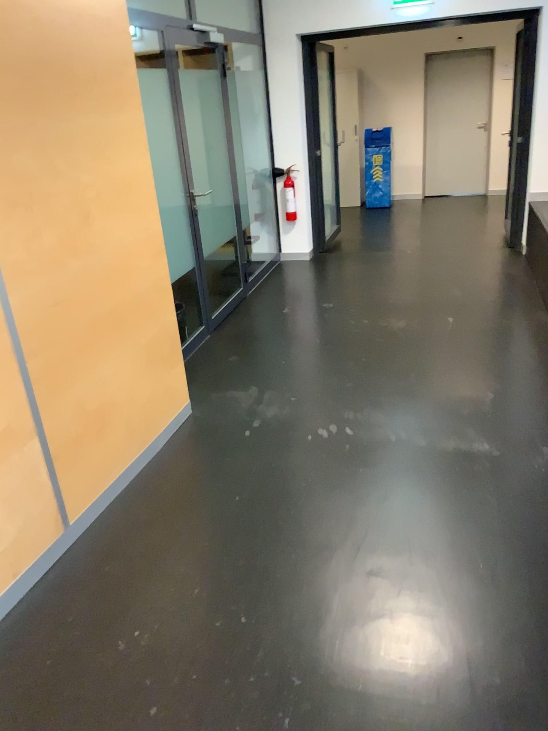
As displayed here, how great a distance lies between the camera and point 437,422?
119 inches

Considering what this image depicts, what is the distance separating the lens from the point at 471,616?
1.83 m

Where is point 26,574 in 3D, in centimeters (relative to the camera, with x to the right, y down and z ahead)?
(-82, 72, 203)

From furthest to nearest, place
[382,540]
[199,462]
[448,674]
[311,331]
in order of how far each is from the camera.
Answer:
[311,331] → [199,462] → [382,540] → [448,674]

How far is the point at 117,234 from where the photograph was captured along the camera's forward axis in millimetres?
2607

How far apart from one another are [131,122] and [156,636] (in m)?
2.05

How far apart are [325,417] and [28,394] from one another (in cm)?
159

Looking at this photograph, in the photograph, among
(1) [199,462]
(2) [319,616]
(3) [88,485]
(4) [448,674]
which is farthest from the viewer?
(1) [199,462]

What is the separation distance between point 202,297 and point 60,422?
247 cm

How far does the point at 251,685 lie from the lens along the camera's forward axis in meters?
1.64

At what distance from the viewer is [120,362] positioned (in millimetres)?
2668

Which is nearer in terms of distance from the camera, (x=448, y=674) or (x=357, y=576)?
(x=448, y=674)

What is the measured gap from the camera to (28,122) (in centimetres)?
203

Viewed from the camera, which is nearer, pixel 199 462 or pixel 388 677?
pixel 388 677

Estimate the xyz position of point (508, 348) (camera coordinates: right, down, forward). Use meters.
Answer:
(1.47, -0.06, 3.79)

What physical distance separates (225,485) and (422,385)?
1.37 meters

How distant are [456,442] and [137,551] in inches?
59.9

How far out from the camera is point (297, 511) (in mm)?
2418

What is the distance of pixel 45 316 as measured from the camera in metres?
2.14

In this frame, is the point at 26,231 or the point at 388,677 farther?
the point at 26,231

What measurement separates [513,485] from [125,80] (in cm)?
235

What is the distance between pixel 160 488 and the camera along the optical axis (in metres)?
2.65

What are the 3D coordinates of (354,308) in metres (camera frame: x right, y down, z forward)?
(0.63, -0.38, 4.73)
